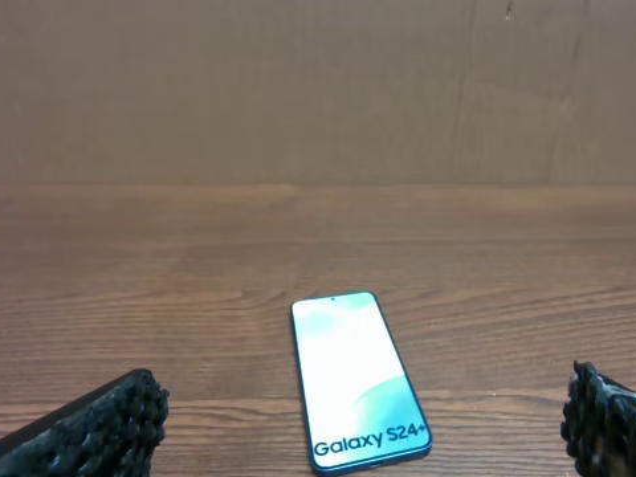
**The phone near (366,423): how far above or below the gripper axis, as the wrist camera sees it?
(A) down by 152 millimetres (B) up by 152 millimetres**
A

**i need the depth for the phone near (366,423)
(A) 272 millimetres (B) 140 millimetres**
A

